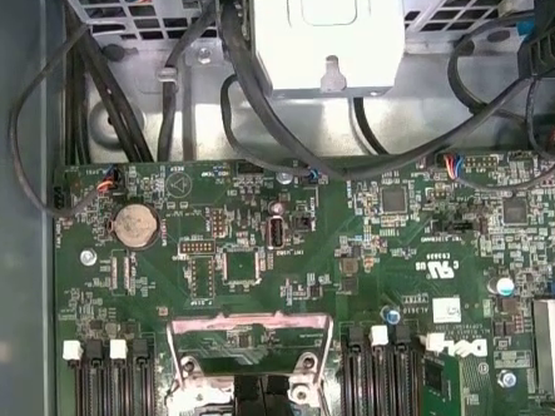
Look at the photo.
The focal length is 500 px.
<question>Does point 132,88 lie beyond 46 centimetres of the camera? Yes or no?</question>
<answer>no</answer>
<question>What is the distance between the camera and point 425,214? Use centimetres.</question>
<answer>24.4 centimetres</answer>
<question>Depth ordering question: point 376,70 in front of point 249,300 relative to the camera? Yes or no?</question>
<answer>yes</answer>
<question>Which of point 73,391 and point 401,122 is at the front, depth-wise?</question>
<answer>point 73,391</answer>
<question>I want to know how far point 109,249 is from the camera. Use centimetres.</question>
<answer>22.9 centimetres</answer>
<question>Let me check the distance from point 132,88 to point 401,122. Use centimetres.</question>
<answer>14.0 centimetres</answer>
